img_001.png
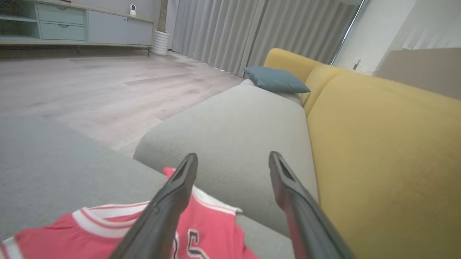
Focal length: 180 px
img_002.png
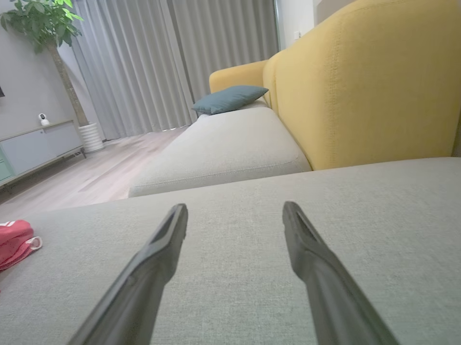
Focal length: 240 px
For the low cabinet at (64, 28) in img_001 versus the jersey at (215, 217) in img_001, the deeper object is the low cabinet.
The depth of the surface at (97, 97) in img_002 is 388.4 cm.
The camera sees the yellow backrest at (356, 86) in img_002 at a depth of 51.0 cm.
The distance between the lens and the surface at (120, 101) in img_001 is 132.6 cm.
